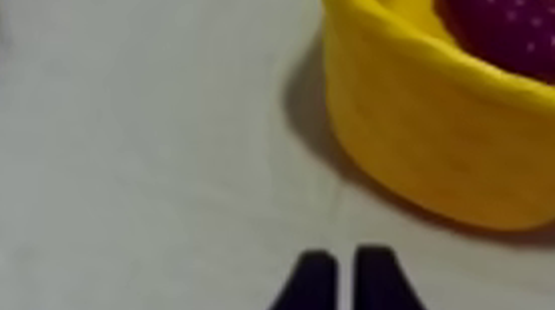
<question>Please report the distance between the lens and the spot at column 381, row 13. Use inches.</question>
<answer>11.7</answer>
<question>So is the spot at column 143, row 29 further from the camera than 13 inches, would you say? Answer yes or no.</question>
<answer>yes</answer>
<question>distance from camera to the spot at column 155, row 246 in inches?</question>
<answer>12.9</answer>
